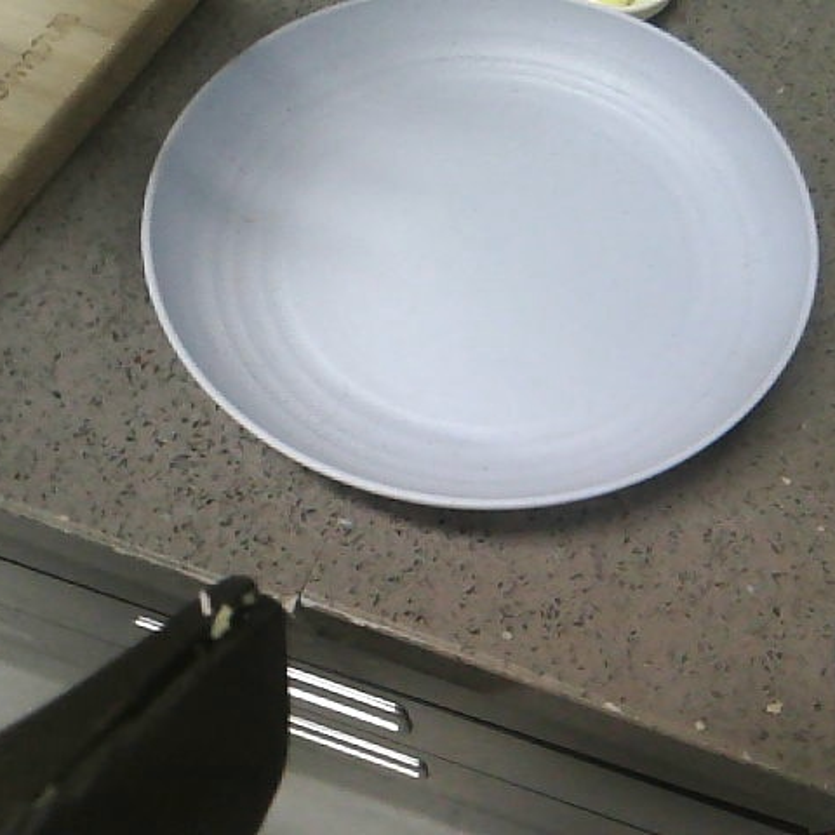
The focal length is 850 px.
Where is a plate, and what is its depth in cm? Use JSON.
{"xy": [482, 251], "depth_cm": 31.8}
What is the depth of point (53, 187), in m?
0.323
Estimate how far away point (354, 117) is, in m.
0.343
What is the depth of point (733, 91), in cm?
32.9
